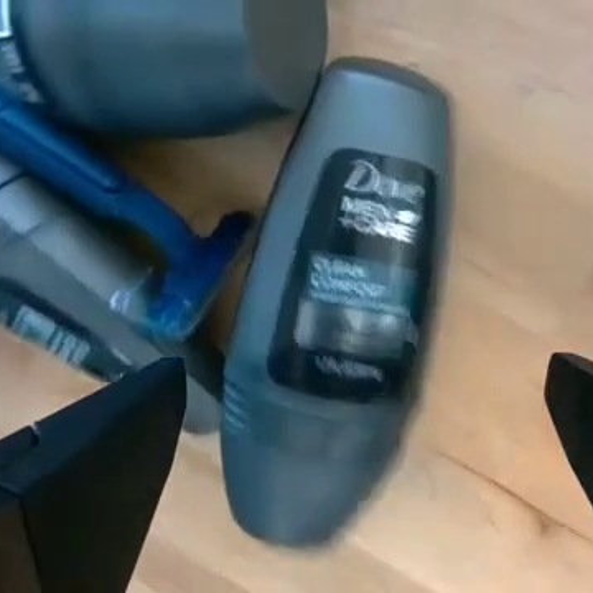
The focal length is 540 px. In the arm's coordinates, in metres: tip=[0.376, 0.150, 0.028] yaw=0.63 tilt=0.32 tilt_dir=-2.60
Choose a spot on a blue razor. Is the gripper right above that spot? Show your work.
Blue razor: at (51, 149)
Going straight down, the gripper lands at: (385, 377)
Offset right in the image: about -0.077 m
Offset up in the image: about 0.045 m
Image right, in the arm's axes = (cos(yaw), sin(yaw)) = (cos(0.63), sin(0.63)) = (0.808, 0.589)
Image up, in the arm's axes = (-sin(yaw), cos(yaw)) = (-0.589, 0.808)
Move = offset right * image right + offset up * image up = -0.077 * (0.808, 0.589) + 0.045 * (-0.589, 0.808) = (-0.089, -0.009) m
New position = tip + move = (0.376, 0.150) + (-0.089, -0.009) = (0.287, 0.141) m
Length of the move = sqrt((-0.089)^2 + (-0.009)^2) = 0.089 m
Lined up (within 0.02 m)? 0.089 >= 0.02, so no
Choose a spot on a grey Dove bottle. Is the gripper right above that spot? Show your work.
Grey Dove bottle: at (340, 297)
Going straight down, the gripper lands at: (385, 377)
Offset right in the image: about -0.010 m
Offset up in the image: about 0.016 m
Image right, in the arm's axes = (cos(yaw), sin(yaw)) = (cos(0.63), sin(0.63)) = (0.808, 0.589)
Image up, in the arm's axes = (-sin(yaw), cos(yaw)) = (-0.589, 0.808)
Move = offset right * image right + offset up * image up = -0.010 * (0.808, 0.589) + 0.016 * (-0.589, 0.808) = (-0.018, 0.007) m
New position = tip + move = (0.376, 0.150) + (-0.018, 0.007) = (0.358, 0.157) m
Length of the move = sqrt((-0.018)^2 + 0.007^2) = 0.019 m
Lined up (within 0.02 m)? 0.019 < 0.02, so yes
